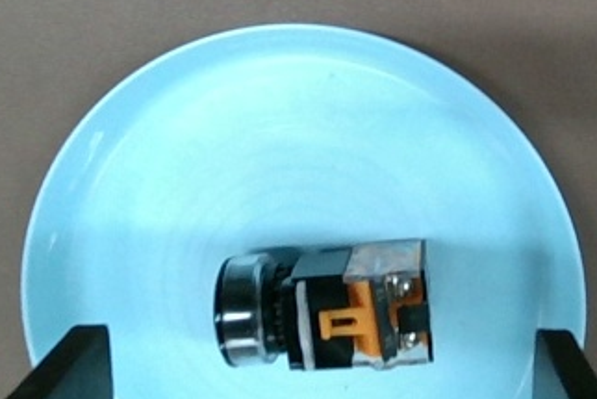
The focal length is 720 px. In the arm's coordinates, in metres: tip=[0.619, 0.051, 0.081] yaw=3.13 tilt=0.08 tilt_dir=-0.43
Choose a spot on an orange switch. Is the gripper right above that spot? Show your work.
Orange switch: at (327, 318)
Spot straight below the gripper: (346, 292)
Offset right in the image ~ -0.006 m
Offset up in the image ~ -0.008 m
Image right, in the arm's axes = (cos(yaw), sin(yaw)) = (cos(3.13), sin(3.13)) = (-1.000, 0.012)
Image up, in the arm's axes = (-sin(yaw), cos(yaw)) = (-0.012, -1.000)
Move = offset right * image right + offset up * image up = -0.006 * (-1.000, 0.012) + (-0.008) * (-0.012, -1.000) = (0.006, 0.008) m
Goal = tip + move = (0.619, 0.051) + (0.006, 0.008) = (0.625, 0.059) m
Distance to move = sqrt(0.006**2 + 0.008**2) = 0.010 m
Lined up (within 0.02 m)? 0.010 < 0.02, so yes
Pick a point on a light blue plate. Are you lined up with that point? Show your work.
Light blue plate: at (308, 127)
Spot straight below the gripper: (346, 292)
Offset right in the image ~ -0.015 m
Offset up in the image ~ 0.048 m
Image right, in the arm's axes = (cos(yaw), sin(yaw)) = (cos(3.13), sin(3.13)) = (-1.000, 0.012)
Image up, in the arm's axes = (-sin(yaw), cos(yaw)) = (-0.012, -1.000)
Move = offset right * image right + offset up * image up = -0.015 * (-1.000, 0.012) + 0.048 * (-0.012, -1.000) = (0.014, -0.048) m
Goal = tip + move = (0.619, 0.051) + (0.014, -0.048) = (0.633, 0.003) m
Distance to move = sqrt(0.014**2 + (-0.048)**2) = 0.050 m
Lined up (within 0.02 m)? 0.050 >= 0.02, so no
